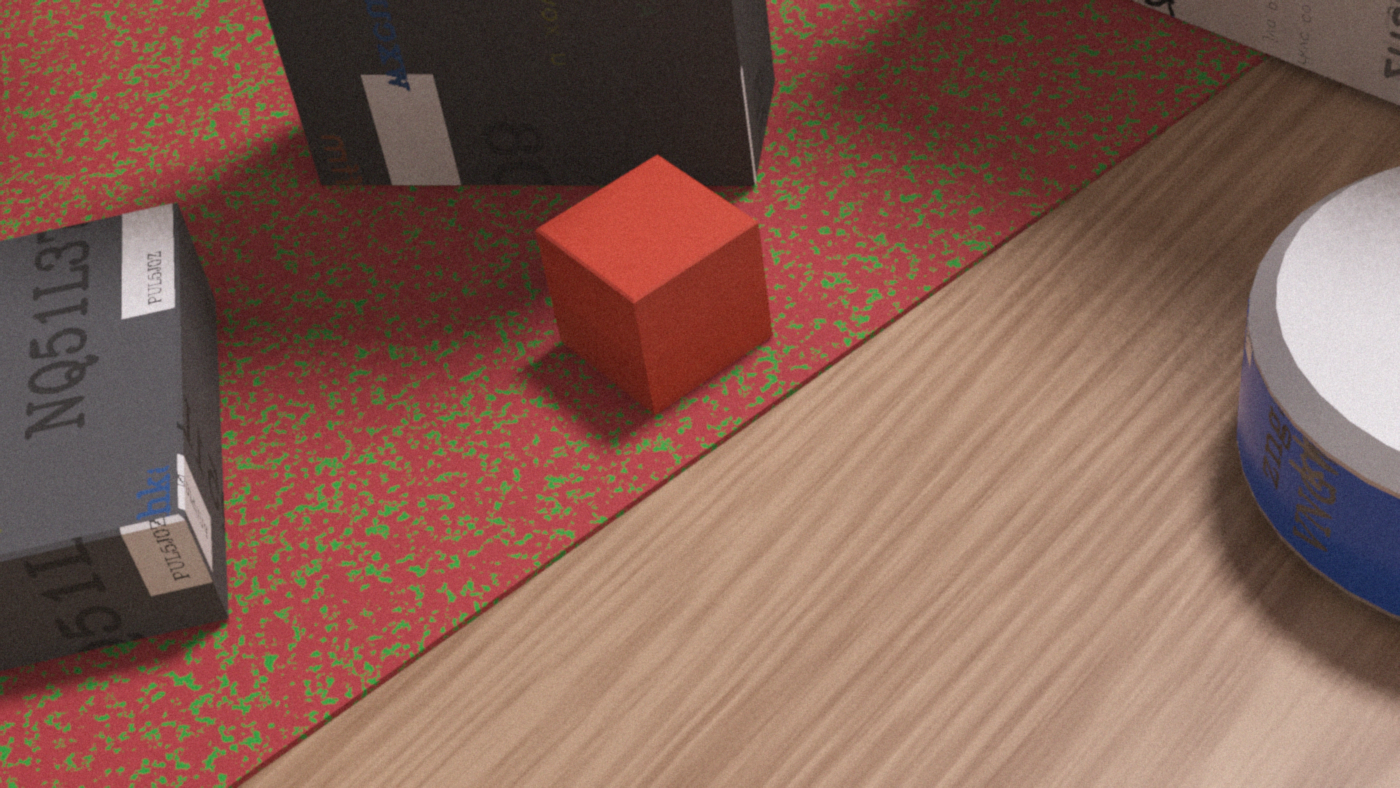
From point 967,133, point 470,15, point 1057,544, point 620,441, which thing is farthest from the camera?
point 967,133

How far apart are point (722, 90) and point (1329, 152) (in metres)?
0.120

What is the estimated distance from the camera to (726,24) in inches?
15.06

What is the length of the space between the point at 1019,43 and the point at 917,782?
0.187 m

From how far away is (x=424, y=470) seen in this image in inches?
14.38

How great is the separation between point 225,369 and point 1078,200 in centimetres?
16.8

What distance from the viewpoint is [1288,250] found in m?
0.330

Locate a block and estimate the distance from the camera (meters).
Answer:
[656,282], 0.351 meters

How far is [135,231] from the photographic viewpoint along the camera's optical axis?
1.248 ft

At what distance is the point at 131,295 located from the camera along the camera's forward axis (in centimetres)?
36.7

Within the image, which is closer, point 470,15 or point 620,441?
point 620,441

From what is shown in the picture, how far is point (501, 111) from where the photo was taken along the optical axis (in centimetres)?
40.5

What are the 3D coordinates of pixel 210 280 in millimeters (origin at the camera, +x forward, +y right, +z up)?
(410, -98, 23)

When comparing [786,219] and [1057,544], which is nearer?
[1057,544]

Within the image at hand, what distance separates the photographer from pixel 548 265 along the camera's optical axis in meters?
0.369

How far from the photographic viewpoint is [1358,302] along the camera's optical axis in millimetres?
320

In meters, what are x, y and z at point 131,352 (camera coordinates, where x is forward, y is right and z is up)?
(0.356, -0.099, 0.007)
